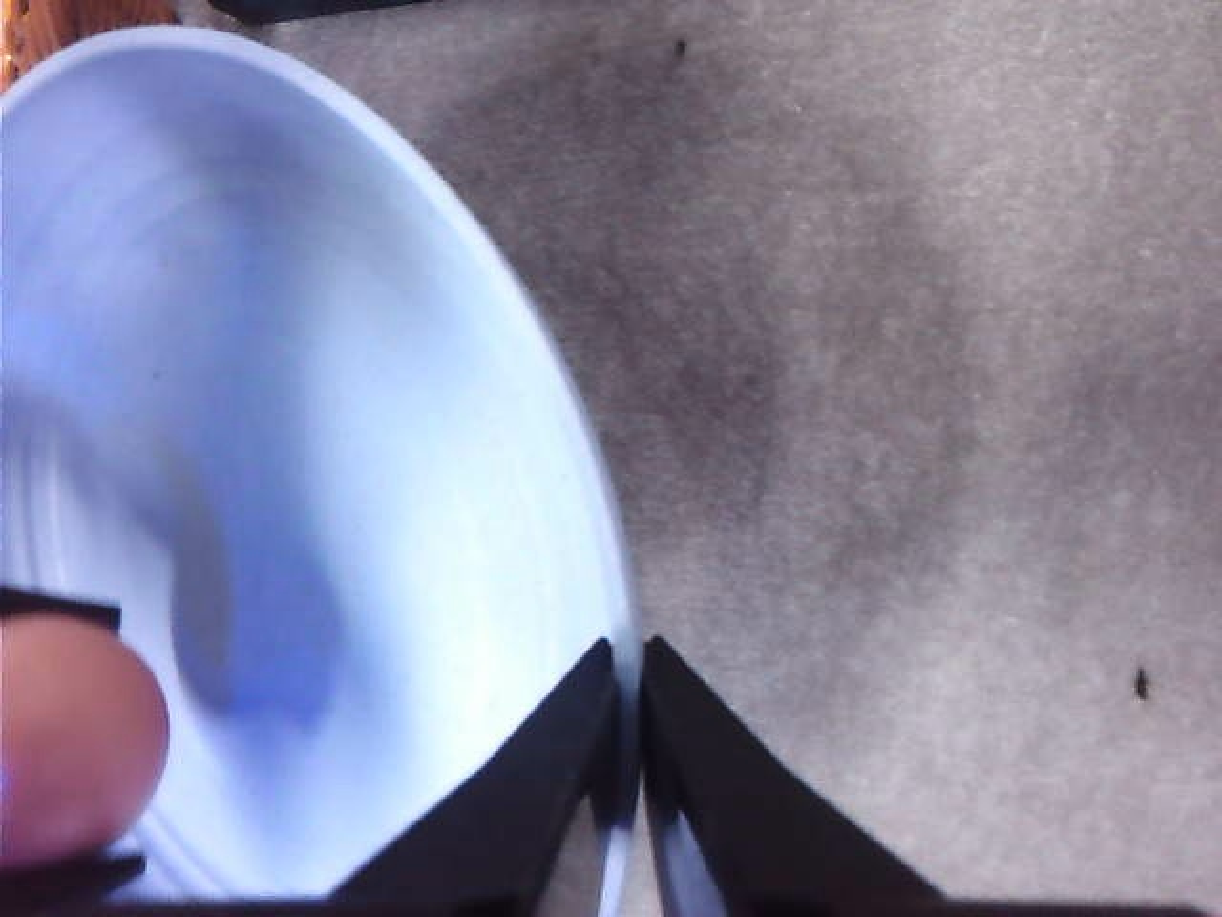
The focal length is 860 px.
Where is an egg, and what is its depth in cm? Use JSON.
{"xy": [83, 705], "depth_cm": 15.6}
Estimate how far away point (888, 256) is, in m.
0.18
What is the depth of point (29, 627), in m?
0.16
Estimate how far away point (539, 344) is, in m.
0.11
